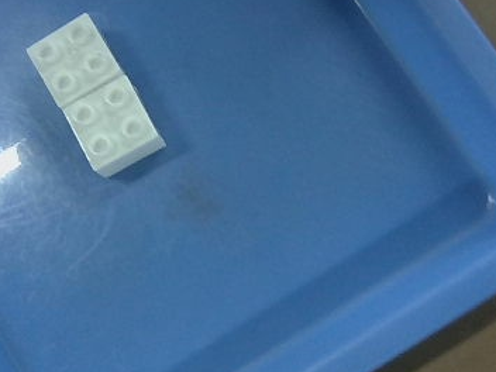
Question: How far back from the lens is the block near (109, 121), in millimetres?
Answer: The range from the camera to the block near (109, 121) is 282mm.

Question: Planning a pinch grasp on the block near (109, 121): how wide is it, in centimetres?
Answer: The span of the block near (109, 121) from edge to edge is 3.1cm.

